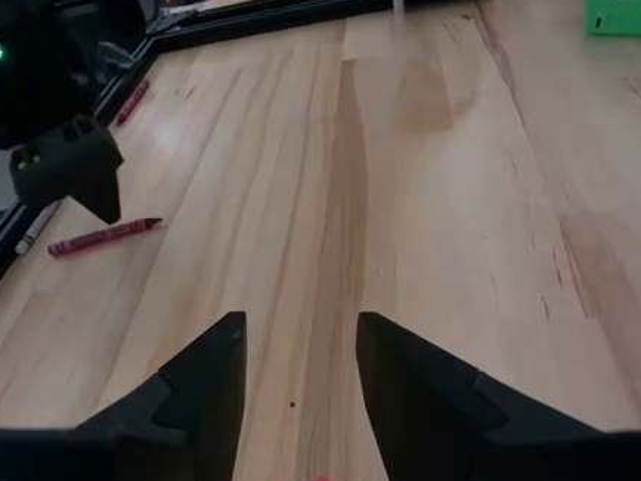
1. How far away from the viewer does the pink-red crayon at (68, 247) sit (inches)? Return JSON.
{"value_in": 14.6}
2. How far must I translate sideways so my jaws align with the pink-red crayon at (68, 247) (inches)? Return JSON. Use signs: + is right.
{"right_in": -6.5}
